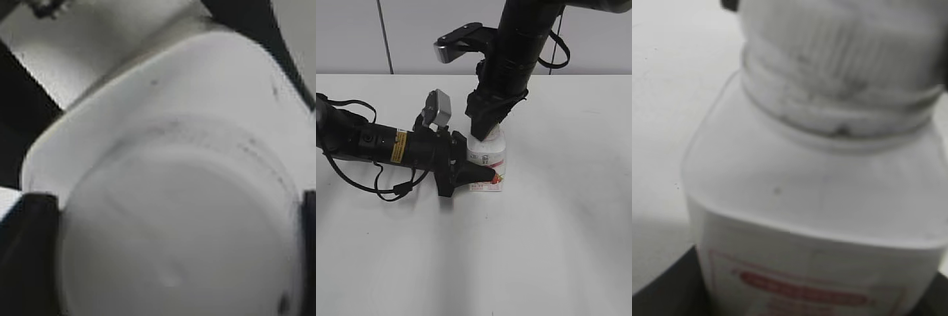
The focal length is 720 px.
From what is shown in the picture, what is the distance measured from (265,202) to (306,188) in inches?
0.88

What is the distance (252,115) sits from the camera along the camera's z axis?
12.5 centimetres

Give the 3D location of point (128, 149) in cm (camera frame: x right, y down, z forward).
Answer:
(-0.4, -0.1, 10.5)

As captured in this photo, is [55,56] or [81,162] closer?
[81,162]

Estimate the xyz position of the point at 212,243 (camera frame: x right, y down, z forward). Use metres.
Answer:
(0.008, 0.012, 0.102)

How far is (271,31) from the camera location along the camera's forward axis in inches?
6.46

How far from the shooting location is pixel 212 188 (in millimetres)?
100

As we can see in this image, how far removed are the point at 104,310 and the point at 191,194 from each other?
0.022 metres

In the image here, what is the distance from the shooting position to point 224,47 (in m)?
0.128

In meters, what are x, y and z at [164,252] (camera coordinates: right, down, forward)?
(0.001, 0.013, 0.103)

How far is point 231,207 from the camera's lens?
0.100 metres

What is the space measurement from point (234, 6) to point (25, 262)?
0.276 ft

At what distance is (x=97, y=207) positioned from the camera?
103 mm

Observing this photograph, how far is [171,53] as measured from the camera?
0.423 feet

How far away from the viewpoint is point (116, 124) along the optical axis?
0.128 m

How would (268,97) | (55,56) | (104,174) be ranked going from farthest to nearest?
(55,56), (268,97), (104,174)

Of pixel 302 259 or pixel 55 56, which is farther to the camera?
pixel 55 56

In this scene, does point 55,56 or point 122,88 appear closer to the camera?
point 122,88

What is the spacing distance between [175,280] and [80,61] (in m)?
0.135

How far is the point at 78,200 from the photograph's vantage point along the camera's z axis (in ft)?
0.341

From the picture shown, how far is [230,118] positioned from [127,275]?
1.37 inches

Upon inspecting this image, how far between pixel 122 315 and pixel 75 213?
0.016m

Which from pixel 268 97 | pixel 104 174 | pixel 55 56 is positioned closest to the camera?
pixel 104 174
